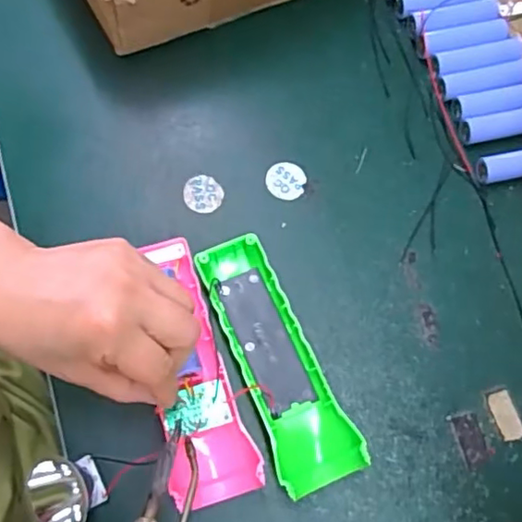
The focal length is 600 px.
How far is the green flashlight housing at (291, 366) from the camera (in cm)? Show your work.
Endpoints: (217, 246), (332, 485)
Actual size ≈ 16.0 cm
Size in the image = sqrt((332 - 217)^2 + (485 - 246)^2) = 265 px
Depth = focal length * actual size / size in the image = 600 * 16.0 / 265 = 36.2 cm
